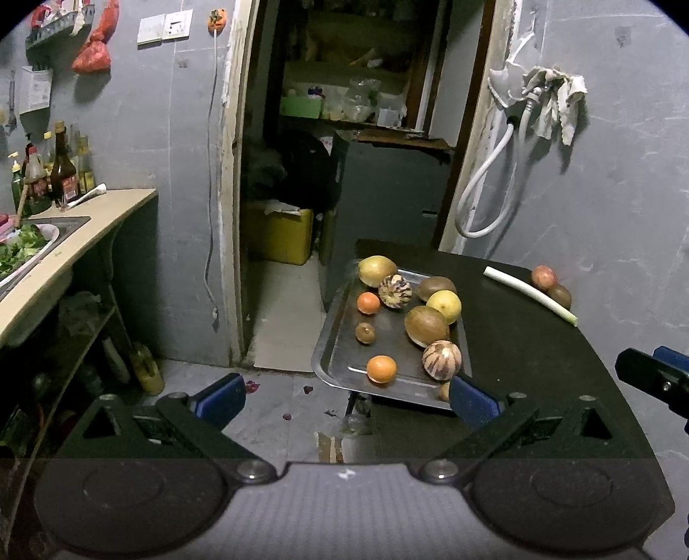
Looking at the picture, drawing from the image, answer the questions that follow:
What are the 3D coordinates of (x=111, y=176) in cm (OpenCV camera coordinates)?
(-78.0, -39.6, 77.6)

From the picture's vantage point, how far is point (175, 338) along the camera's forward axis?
1180mm

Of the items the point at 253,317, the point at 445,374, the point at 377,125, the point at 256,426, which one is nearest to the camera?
the point at 445,374

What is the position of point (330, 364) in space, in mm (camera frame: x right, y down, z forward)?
(-24, 86, 399)

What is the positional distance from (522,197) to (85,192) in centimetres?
137.6

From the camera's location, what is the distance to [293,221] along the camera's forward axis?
1810 mm

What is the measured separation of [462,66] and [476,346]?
4.801 feet

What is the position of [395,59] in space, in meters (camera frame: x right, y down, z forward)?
(0.305, -1.570, 1.670)

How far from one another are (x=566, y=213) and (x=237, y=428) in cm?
125.7

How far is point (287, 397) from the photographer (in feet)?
4.03

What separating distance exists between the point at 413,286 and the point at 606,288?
16.50 inches

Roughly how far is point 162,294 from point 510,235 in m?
1.22

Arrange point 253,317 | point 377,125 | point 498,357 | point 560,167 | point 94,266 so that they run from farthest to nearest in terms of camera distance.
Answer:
point 377,125
point 253,317
point 94,266
point 560,167
point 498,357

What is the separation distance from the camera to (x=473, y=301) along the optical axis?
58.2cm

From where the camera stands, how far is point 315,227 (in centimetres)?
200.3

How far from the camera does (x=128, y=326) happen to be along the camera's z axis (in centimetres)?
111.0

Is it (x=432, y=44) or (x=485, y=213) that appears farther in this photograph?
(x=432, y=44)

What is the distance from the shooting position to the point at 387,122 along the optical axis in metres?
1.83

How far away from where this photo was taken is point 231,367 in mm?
1302

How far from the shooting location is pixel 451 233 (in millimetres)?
1027

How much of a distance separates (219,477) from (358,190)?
1.32 meters

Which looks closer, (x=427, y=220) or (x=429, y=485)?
(x=429, y=485)

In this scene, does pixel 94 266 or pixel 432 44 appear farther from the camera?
pixel 432 44
